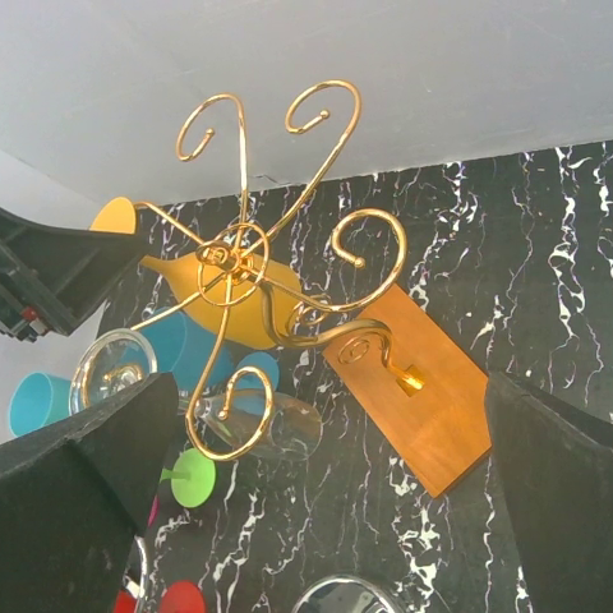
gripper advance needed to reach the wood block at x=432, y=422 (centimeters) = 19.3
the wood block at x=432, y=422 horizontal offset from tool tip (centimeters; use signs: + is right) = 10.1
